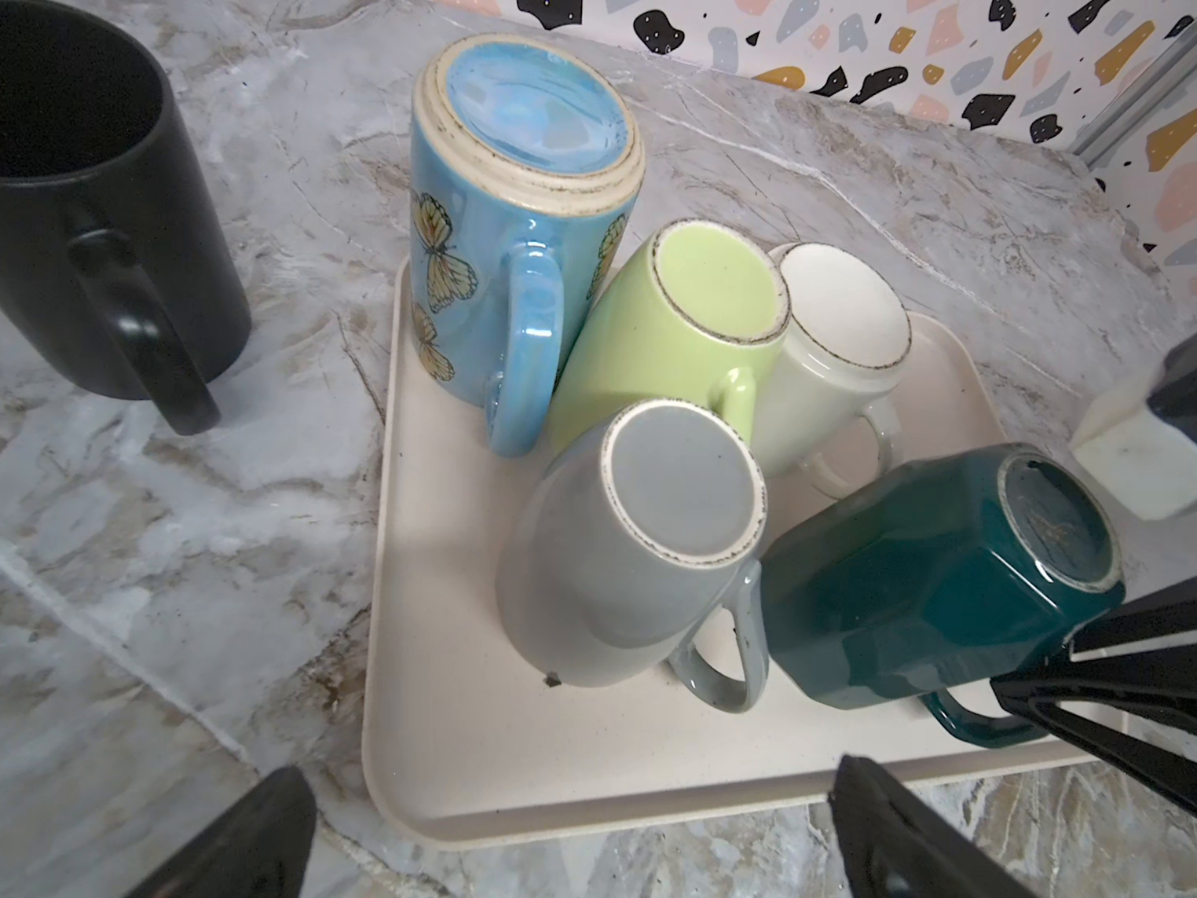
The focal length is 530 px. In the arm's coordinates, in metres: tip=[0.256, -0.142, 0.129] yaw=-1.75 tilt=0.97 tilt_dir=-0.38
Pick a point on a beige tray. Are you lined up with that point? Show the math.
Beige tray: pixel (565, 800)
Going straight down, the gripper lands at: (490, 787)
Offset right in the picture ≈ 0.028 m
Offset up in the picture ≈ -0.004 m
Picture right, in the arm's axes = (cos(yaw), sin(yaw)) = (cos(-1.75), sin(-1.75)) = (-0.178, -0.984)
Picture up, in the arm's axes = (-sin(yaw), cos(yaw)) = (0.984, -0.178)
Move = offset right × picture right + offset up × picture up = 0.028 × (-0.178, -0.984) + (-0.004) × (0.984, -0.178) = (-0.009, -0.027) m
New position = tip + move = (0.256, -0.142) + (-0.009, -0.027) = (0.247, -0.169) m
Distance to move = √((-0.009)² + (-0.027)²) = 0.028 m
Lined up (within 0.02 m)? 0.028 ≥ 0.02, so no
